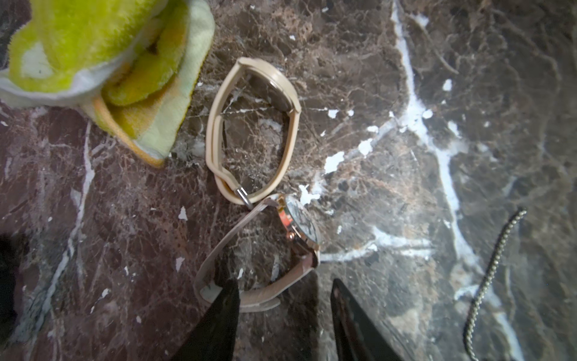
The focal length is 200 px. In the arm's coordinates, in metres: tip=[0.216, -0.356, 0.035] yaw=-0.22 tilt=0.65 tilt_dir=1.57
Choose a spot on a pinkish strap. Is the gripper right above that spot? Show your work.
Pinkish strap: at (288, 279)
Spot straight below the gripper: (288, 278)
Offset right in the picture ≈ 0.000 m
Offset up in the picture ≈ 0.000 m
Picture right, in the arm's axes = (cos(yaw), sin(yaw)) = (cos(-0.22), sin(-0.22)) = (0.976, -0.218)
Picture up, in the arm's axes = (-sin(yaw), cos(yaw)) = (0.218, 0.976)
Move = offset right × picture right + offset up × picture up = 0.000 × (0.976, -0.218) + 0.000 × (0.218, 0.976) = (0.000, 0.000) m
Goal = tip + move = (0.216, -0.356) + (0.000, 0.000) = (0.216, -0.356) m
Distance to move = √(0.000² + 0.000²) = 0.000 m
Lined up (within 0.02 m)? 0.000 < 0.02, so yes
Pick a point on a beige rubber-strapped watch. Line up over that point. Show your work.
Beige rubber-strapped watch: at (250, 125)
Spot straight below the gripper: (288, 278)
Offset right in the picture ≈ -0.024 m
Offset up in the picture ≈ 0.086 m
Picture right, in the arm's axes = (cos(yaw), sin(yaw)) = (cos(-0.22), sin(-0.22)) = (0.976, -0.218)
Picture up, in the arm's axes = (-sin(yaw), cos(yaw)) = (0.218, 0.976)
Move = offset right × picture right + offset up × picture up = -0.024 × (0.976, -0.218) + 0.086 × (0.218, 0.976) = (-0.005, 0.089) m
Goal = tip + move = (0.216, -0.356) + (-0.005, 0.089) = (0.211, -0.267) m
Distance to move = √((-0.005)² + 0.089²) = 0.089 m
Lined up to begin with (within 0.02 m)? 0.089 ≥ 0.02, so no
